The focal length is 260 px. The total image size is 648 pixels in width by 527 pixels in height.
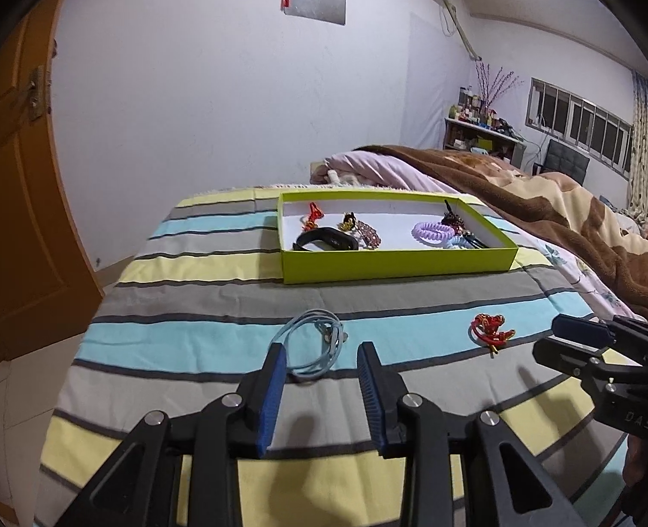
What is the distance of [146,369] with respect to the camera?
148 mm

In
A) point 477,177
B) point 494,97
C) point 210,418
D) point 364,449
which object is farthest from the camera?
point 494,97

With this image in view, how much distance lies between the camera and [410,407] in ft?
0.229

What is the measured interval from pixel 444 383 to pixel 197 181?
1.246 meters

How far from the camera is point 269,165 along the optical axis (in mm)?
1287

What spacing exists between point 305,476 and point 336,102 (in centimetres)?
160.7

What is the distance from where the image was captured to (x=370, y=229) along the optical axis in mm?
314

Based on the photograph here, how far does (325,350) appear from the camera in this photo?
0.582 feet

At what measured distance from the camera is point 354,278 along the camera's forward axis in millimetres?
240

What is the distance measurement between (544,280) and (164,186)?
1.304 meters

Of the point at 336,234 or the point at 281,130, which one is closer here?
the point at 336,234

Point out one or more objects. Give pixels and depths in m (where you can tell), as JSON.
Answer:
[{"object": "striped blanket", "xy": [196, 343], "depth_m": 0.173}, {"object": "blue cord", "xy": [314, 349]}, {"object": "brown quilt", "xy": [539, 210], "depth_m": 0.578}, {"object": "green tray", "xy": [393, 266], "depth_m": 0.239}, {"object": "black band", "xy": [327, 239]}, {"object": "purple coil", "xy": [434, 232]}]

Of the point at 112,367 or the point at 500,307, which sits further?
the point at 500,307

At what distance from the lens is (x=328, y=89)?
124.3 cm

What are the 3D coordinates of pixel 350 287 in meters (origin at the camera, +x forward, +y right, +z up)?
(0.236, 0.024, -0.021)

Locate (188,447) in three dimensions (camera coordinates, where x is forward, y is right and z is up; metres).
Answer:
(0.057, -0.041, -0.055)

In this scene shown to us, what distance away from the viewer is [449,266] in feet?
0.822

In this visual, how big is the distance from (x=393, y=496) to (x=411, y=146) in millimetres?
2208
